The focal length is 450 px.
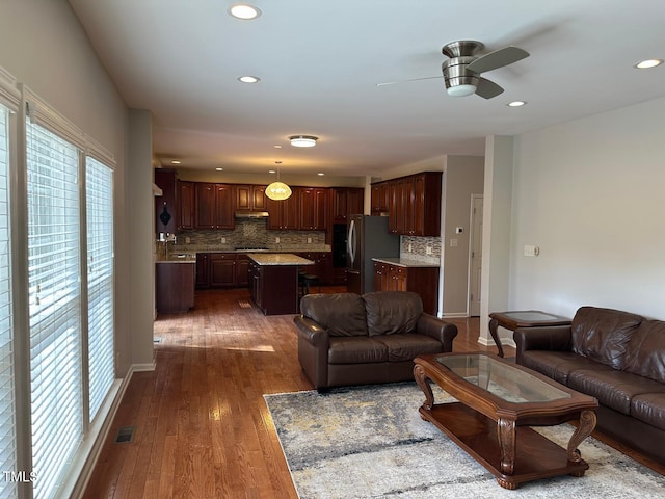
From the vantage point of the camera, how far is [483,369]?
11.0 feet

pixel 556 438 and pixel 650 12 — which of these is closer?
pixel 650 12

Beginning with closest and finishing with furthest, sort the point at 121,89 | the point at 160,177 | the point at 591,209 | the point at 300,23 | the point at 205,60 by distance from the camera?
the point at 300,23 → the point at 205,60 → the point at 121,89 → the point at 591,209 → the point at 160,177

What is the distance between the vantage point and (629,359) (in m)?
3.61

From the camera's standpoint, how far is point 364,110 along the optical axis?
14.6ft

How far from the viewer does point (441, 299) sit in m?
7.51

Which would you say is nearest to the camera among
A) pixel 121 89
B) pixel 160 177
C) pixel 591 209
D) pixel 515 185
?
pixel 121 89

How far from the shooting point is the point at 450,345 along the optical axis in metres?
4.34

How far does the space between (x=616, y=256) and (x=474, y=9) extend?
310 cm

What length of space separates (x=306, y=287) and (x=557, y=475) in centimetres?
614

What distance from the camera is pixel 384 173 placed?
9.95 m

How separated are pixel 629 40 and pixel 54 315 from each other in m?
3.53

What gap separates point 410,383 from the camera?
429 centimetres

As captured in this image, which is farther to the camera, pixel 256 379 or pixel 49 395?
pixel 256 379

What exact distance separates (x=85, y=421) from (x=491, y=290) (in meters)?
4.65

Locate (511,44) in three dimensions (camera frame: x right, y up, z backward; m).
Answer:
(1.10, 1.25, -2.76)

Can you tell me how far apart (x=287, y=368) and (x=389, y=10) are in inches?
139

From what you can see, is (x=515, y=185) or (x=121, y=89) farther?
(x=515, y=185)

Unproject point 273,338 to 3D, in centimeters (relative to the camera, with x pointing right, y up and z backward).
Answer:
(-77, -117, -593)

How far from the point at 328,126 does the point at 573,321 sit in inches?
128

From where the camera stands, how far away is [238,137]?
5.96 meters

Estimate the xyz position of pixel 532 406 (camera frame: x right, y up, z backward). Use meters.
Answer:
(1.15, -0.91, -2.59)

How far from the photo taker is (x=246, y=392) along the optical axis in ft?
13.3
